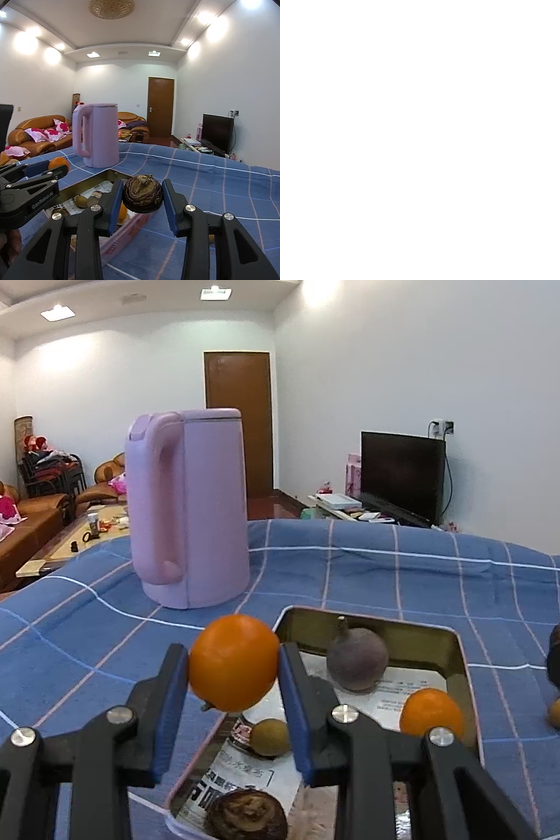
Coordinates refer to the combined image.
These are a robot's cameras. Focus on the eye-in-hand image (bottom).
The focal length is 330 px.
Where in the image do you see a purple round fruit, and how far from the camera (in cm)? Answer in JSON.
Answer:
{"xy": [357, 659], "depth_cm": 22.3}

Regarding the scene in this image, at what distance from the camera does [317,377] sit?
2.873 meters

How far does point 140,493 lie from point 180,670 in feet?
0.635

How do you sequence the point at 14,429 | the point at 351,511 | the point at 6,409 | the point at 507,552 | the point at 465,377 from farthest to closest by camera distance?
the point at 14,429 > the point at 6,409 > the point at 351,511 > the point at 465,377 > the point at 507,552

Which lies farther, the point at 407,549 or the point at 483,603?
the point at 407,549

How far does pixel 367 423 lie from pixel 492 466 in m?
1.196

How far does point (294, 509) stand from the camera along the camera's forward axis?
3813 mm

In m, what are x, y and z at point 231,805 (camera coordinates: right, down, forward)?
(-0.019, 0.120, 0.126)

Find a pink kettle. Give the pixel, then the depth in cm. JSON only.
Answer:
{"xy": [188, 509], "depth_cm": 31.3}

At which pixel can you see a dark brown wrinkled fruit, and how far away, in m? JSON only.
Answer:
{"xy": [247, 819], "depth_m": 0.119}

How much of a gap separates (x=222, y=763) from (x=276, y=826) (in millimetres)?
57

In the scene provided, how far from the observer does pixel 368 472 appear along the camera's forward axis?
207.8 centimetres

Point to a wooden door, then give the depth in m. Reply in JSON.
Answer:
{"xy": [258, 423], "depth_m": 4.134}

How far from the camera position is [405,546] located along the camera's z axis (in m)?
0.414

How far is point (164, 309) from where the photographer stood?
3.162 m

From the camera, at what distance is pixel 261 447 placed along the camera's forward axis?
167.69 inches

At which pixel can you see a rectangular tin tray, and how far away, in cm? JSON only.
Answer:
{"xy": [458, 659], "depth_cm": 21.2}

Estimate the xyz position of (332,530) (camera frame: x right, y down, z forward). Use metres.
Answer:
(0.073, -0.040, 0.443)

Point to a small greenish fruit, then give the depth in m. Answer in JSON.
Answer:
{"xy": [270, 737], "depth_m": 0.173}

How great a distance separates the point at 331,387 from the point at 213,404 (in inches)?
72.72

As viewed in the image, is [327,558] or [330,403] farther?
[330,403]

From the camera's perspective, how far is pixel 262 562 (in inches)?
17.69

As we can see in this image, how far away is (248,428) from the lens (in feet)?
13.499
